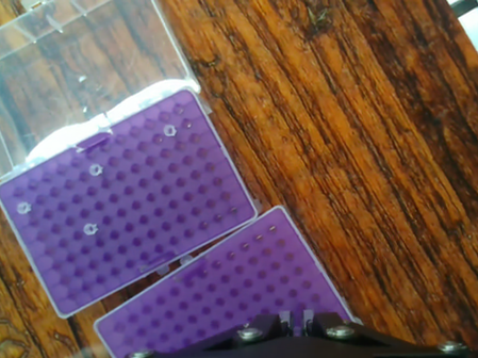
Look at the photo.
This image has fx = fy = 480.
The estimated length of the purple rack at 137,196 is 12 centimetres.
